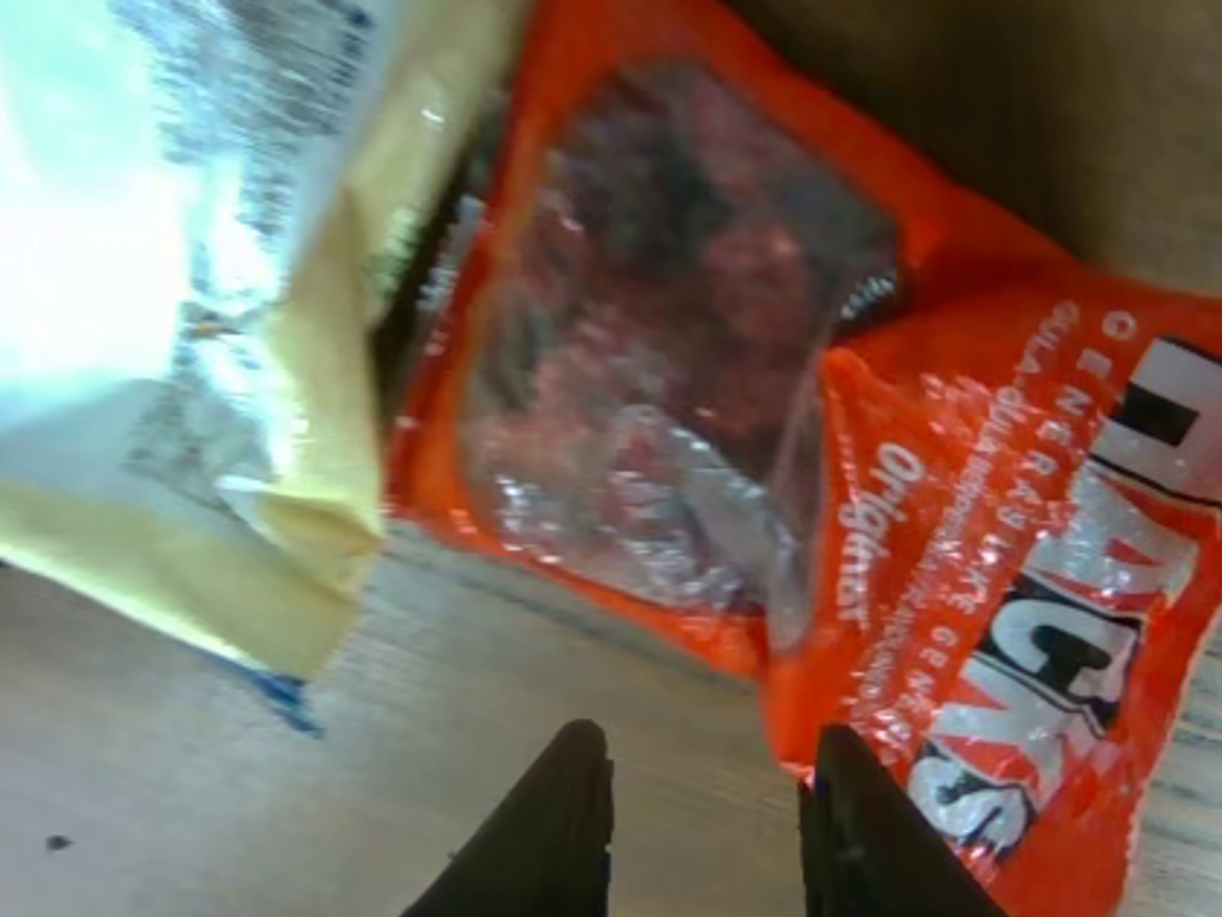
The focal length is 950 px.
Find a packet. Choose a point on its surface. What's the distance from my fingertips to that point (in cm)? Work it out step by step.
Where the fingertips would meet: pixel (699, 771), depth ~ 9.5 cm
Packet: pixel (888, 452), depth ~ 12.2 cm
Forward = object depth - fingertip depth = 12.2 - 9.5 = 2.7 cm
Right of the fingertips ~ 2.4 cm
Down from the fingertips ~ -3.1 cm
Distance = sqrt(forward**2 + right**2 + down**2) = sqrt(2.7**2 + 2.4**2 + (-3.1)**2) = 4.8 cm
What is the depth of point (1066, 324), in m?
0.11
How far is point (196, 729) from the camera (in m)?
0.24
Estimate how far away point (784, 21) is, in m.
0.15
